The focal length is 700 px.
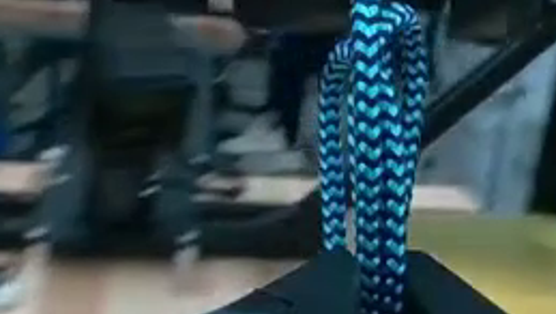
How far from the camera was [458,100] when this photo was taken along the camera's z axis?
0.541 m

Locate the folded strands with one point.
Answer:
(363, 278)

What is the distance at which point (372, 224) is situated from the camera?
3.68 inches

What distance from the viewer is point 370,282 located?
3.53 inches

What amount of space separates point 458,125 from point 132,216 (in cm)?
28.1

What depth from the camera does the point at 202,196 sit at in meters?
0.619

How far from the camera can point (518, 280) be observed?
49.1cm

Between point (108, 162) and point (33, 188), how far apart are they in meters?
0.132

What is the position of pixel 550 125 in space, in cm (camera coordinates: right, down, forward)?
(22.6, -2.6, 56.6)

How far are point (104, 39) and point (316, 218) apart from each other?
21.8 centimetres

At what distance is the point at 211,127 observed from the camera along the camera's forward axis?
1.812ft

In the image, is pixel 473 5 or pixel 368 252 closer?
pixel 368 252

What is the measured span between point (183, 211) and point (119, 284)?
0.087 metres

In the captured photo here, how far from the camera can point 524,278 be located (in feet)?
1.614

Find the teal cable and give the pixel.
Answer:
(363, 95)

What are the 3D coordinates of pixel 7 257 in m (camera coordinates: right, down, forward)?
(-0.201, 0.075, 0.525)

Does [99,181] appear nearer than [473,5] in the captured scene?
No

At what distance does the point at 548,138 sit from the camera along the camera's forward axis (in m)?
0.569
